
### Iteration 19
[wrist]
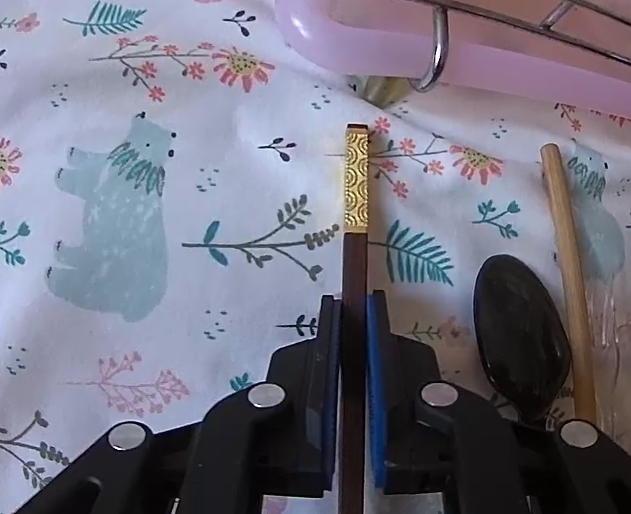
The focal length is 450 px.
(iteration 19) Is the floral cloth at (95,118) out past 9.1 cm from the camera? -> yes

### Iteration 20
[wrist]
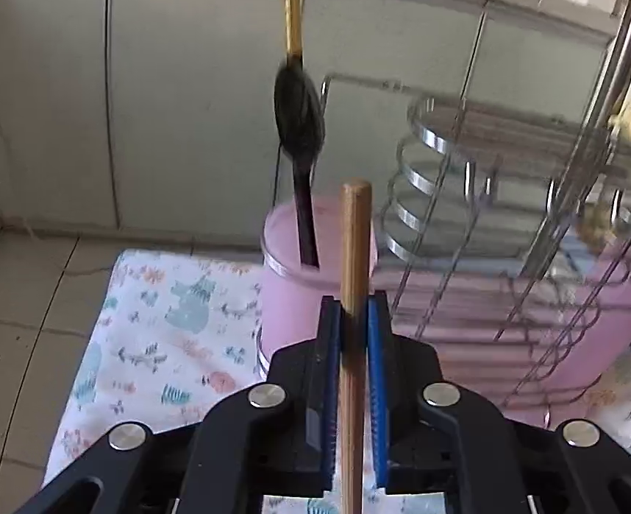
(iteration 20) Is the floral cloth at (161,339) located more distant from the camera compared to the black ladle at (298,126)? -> yes
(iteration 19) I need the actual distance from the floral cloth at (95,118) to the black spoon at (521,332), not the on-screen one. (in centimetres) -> The black spoon at (521,332) lies at a distance from the floral cloth at (95,118) of about 15.0 cm.
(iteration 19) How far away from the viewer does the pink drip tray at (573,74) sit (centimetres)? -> From where the picture was taken, the pink drip tray at (573,74) is about 12.6 cm away.
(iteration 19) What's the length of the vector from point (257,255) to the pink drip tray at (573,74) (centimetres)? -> Going straight from point (257,255) to the pink drip tray at (573,74) covers 12.0 cm.
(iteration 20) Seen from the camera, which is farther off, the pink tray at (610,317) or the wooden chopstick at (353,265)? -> Comparing the wooden chopstick at (353,265) and the pink tray at (610,317), the more distant object is the pink tray.
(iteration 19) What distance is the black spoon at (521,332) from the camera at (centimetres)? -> From where the picture was taken, the black spoon at (521,332) is about 12.9 cm away.
